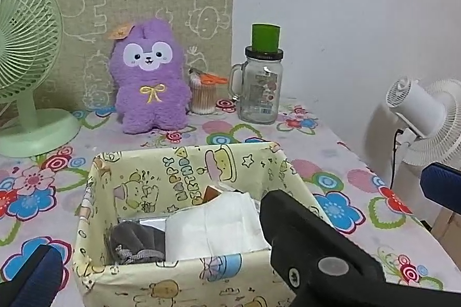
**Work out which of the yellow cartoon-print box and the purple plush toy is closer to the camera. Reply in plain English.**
In the comparison between the yellow cartoon-print box and the purple plush toy, the closer to the camera is the yellow cartoon-print box.

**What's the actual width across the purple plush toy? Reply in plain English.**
The physical width of the purple plush toy comes out to 12.3 centimeters.

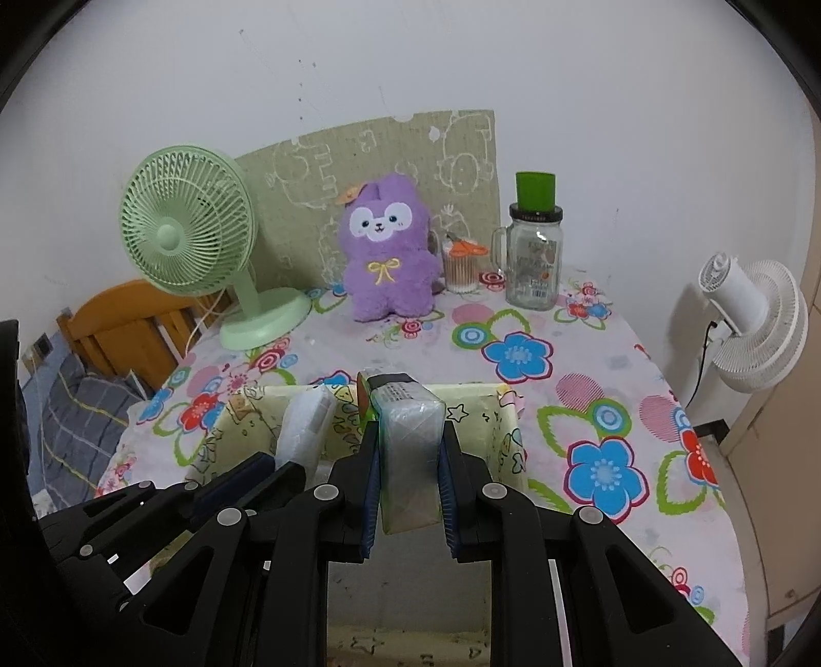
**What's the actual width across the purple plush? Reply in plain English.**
The physical width of the purple plush comes out to 11.9 centimeters.

